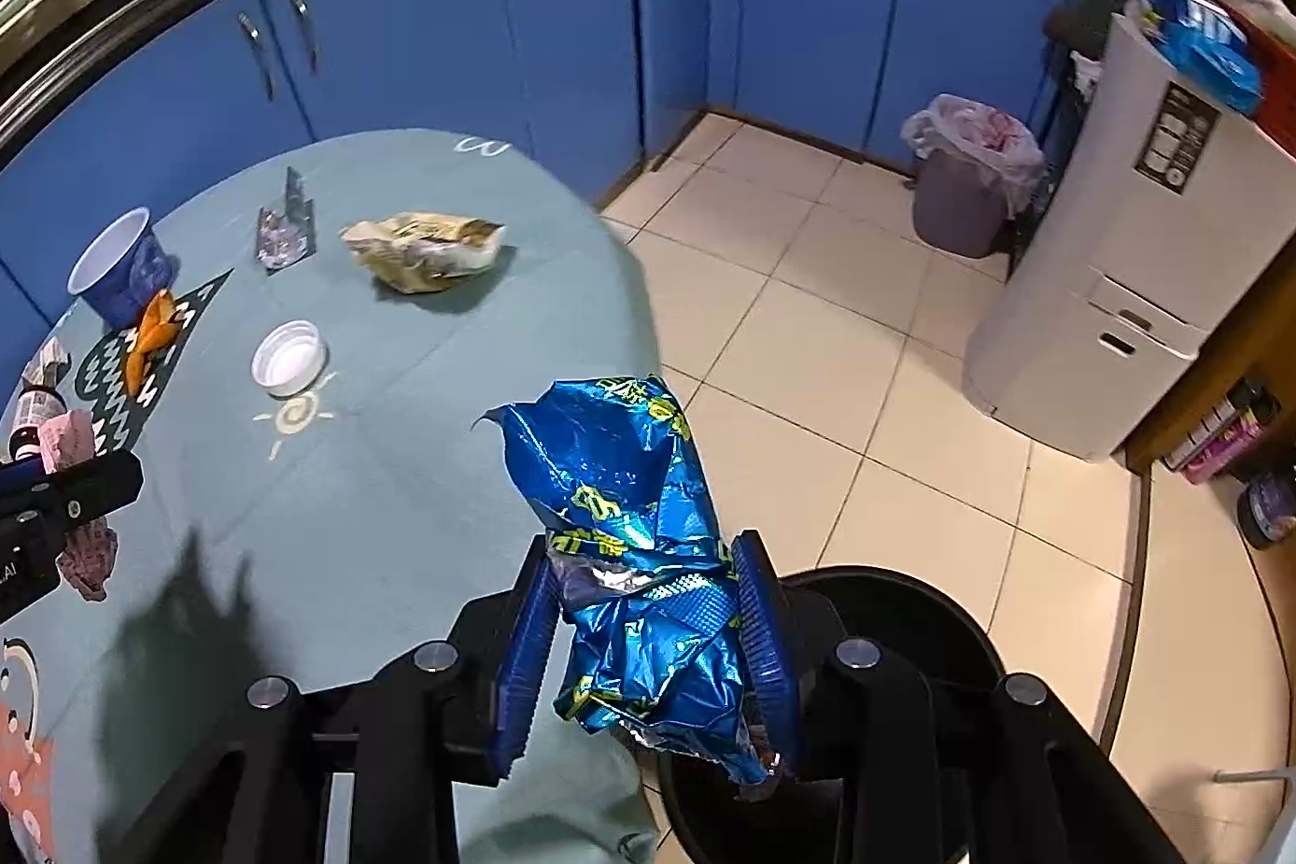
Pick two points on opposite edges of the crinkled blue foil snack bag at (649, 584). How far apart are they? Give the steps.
Actual size ~ 3.3 cm
Edge pixels: (563, 604), (729, 566)
Size in pixels = sqrt((729 - 563)**2 + (604 - 566)**2) = 170 px
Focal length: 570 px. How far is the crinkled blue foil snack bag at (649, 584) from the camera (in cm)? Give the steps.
Depth = focal length * actual size / size in pixels = 570 * 3.3 / 170 = 11.1 cm
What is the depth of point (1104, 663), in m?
0.630
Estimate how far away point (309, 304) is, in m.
0.273
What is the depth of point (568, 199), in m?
0.312
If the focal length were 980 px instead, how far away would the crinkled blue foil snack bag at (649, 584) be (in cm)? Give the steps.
Depth = focal length * actual size / size in pixels = 980 * 3.3 / 170 = 19.0 cm
